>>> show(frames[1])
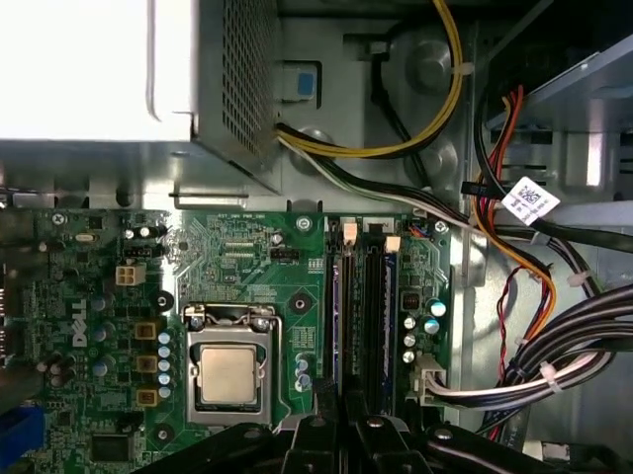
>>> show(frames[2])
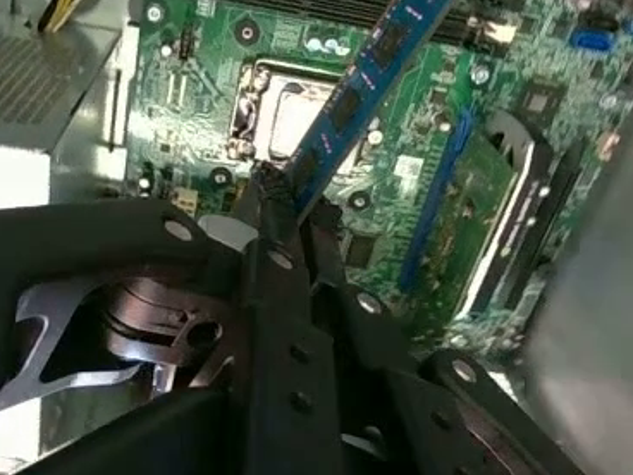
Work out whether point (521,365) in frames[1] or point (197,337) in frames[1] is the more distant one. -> Point (197,337) in frames[1].
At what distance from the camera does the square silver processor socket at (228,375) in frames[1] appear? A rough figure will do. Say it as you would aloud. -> Twenty-one centimetres.
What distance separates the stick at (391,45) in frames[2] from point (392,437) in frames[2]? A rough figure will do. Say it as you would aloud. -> Ten centimetres.
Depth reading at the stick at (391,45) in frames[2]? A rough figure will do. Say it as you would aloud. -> Sixteen centimetres.
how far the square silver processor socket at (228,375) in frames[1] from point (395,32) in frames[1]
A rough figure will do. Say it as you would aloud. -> Twenty-one centimetres.
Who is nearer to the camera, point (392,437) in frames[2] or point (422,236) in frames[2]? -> Point (392,437) in frames[2].
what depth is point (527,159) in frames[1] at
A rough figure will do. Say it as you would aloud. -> Twenty-one centimetres.
